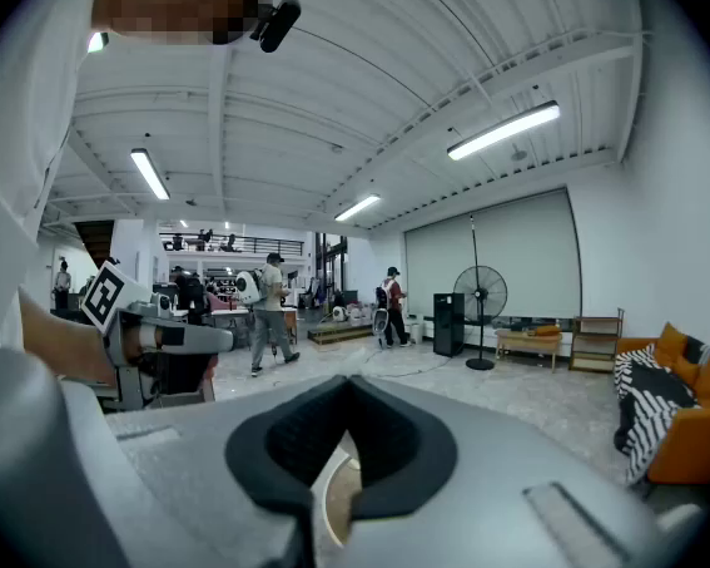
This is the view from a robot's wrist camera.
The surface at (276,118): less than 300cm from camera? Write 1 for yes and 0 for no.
1
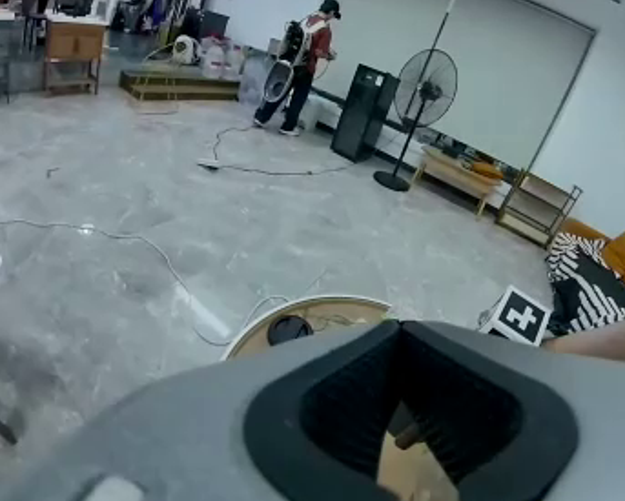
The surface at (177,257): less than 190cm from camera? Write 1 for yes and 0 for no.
1
